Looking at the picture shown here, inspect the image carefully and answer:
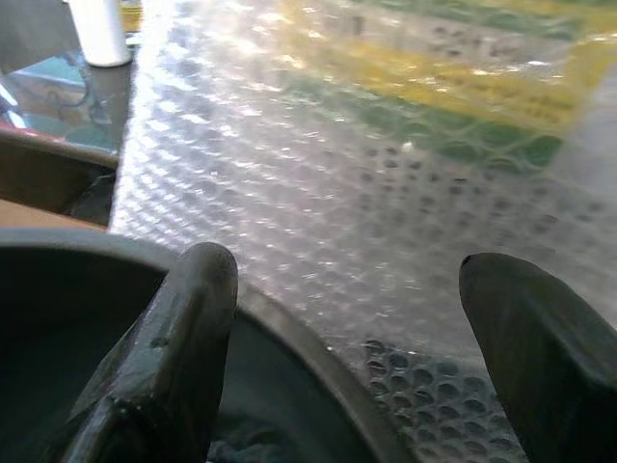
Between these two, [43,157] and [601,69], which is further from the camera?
[43,157]

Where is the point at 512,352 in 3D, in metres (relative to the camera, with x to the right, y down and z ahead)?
(0.039, 0.024, 0.077)

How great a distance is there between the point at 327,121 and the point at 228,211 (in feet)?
0.180

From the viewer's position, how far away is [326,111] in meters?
0.118

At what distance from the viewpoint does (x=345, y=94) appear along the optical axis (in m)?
0.113

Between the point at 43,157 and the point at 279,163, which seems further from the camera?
the point at 43,157

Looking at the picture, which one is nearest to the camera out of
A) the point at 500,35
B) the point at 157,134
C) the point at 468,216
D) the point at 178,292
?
the point at 178,292

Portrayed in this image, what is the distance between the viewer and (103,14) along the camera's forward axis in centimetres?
44.5

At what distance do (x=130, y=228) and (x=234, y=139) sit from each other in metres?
0.085

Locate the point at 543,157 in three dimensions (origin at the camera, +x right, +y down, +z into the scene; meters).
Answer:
(0.060, -0.019, 0.102)

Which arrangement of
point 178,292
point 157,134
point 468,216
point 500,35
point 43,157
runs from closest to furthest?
1. point 178,292
2. point 500,35
3. point 468,216
4. point 157,134
5. point 43,157

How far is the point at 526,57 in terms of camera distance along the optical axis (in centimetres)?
9.2

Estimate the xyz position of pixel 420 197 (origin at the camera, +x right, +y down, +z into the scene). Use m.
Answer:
(0.033, -0.010, 0.121)

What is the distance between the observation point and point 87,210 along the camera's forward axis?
472 millimetres

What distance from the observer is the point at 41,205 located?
499 mm

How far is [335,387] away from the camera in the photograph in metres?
0.121

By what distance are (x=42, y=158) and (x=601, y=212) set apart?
553 mm

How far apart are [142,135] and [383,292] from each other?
114mm

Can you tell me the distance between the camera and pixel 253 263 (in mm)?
157

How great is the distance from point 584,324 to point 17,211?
63.6 cm

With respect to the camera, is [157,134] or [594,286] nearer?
[594,286]

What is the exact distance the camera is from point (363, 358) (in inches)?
6.20
